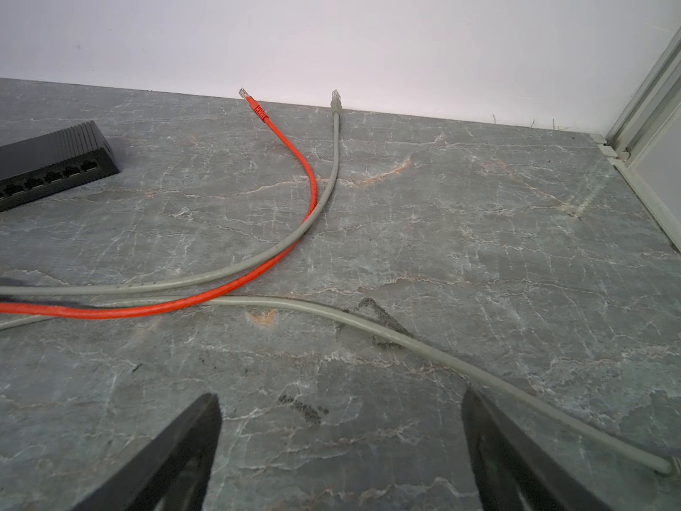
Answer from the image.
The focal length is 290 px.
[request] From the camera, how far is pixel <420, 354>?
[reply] About 7.0 inches.
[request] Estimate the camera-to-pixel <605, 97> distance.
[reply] The camera is 13.8 inches from pixel <605, 97>.
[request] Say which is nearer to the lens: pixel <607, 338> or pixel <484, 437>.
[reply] Pixel <484, 437>, it seems.
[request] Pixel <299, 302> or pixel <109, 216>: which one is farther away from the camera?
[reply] Pixel <109, 216> is further away.
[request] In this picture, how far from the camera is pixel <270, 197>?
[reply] Pixel <270, 197> sits about 10.6 inches away.
